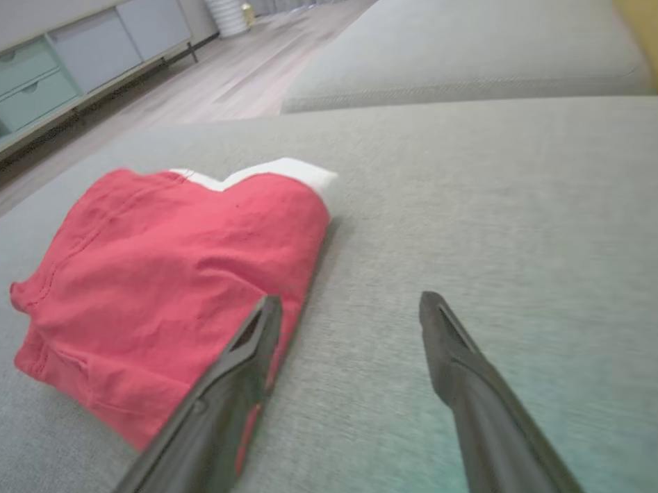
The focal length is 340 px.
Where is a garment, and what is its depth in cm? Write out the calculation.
Pixel: (176, 244)
Edge pixels: (89, 410), (252, 168)
Apparent span = √((252 - 89)² + (410 - 168)²) = 292 px
Real span ≈ 15.5 cm
Depth = focal length × real span / apparent span = 340 × 15.5 / 292 = 18.0 cm
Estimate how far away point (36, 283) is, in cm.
17.8
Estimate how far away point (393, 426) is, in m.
0.138
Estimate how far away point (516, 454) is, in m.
0.060
